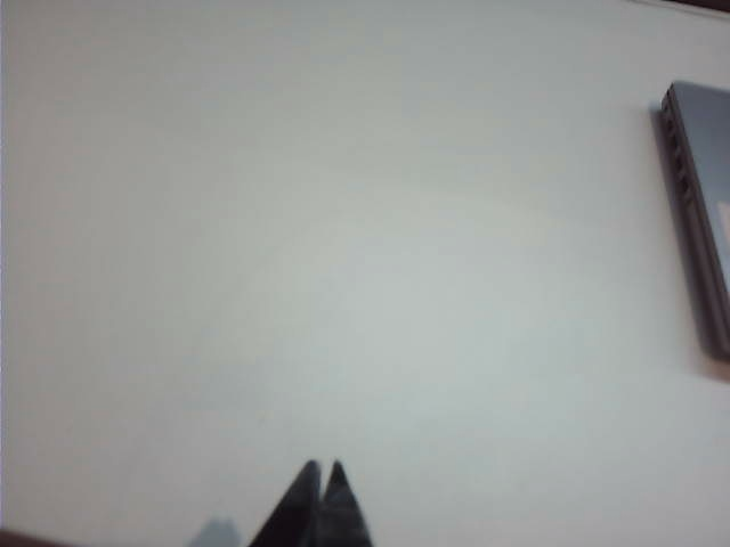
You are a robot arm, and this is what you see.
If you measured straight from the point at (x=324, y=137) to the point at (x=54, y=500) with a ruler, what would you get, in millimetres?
approximately 240 mm
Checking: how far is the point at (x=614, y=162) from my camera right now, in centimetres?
approximately 35 cm
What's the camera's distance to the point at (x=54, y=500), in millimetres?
approximately 188 mm
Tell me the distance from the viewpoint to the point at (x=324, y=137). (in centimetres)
approximately 33 cm
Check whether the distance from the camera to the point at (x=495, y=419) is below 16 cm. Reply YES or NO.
NO
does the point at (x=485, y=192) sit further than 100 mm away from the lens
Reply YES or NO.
YES
